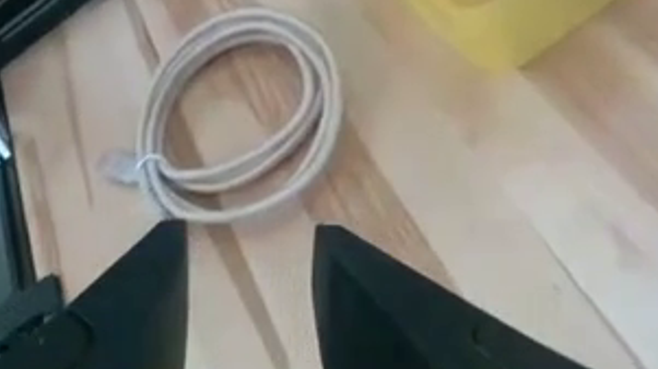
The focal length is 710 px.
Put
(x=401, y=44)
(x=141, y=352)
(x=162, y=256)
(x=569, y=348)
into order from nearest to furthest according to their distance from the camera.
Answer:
(x=141, y=352)
(x=162, y=256)
(x=569, y=348)
(x=401, y=44)

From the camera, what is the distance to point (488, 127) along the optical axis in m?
0.385

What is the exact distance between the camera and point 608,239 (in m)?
0.341

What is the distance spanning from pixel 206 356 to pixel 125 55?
0.259 metres

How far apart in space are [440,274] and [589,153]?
0.088 metres

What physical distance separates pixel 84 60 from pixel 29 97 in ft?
0.207

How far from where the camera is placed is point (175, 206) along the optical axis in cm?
43.5

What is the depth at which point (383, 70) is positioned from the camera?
0.427 m

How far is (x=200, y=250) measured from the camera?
432 mm

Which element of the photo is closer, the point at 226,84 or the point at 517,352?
the point at 517,352

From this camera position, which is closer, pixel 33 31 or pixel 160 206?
pixel 160 206

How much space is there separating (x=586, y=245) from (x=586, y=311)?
29mm

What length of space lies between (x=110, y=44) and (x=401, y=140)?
278 millimetres

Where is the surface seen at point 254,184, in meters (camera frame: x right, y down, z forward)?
(-0.046, 0.000, 0.432)

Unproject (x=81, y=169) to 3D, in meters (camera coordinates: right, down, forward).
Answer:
(-0.184, -0.011, 0.509)

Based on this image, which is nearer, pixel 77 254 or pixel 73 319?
pixel 73 319

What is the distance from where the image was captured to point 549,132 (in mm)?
371

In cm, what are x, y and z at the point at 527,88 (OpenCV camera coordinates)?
(9.8, -5.0, 38.5)

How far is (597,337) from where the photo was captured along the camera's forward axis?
0.327 meters

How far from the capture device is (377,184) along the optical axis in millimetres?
399

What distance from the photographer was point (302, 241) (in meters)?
0.404

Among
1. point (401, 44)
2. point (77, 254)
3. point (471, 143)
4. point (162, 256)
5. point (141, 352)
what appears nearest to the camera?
point (141, 352)

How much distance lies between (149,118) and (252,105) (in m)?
0.073
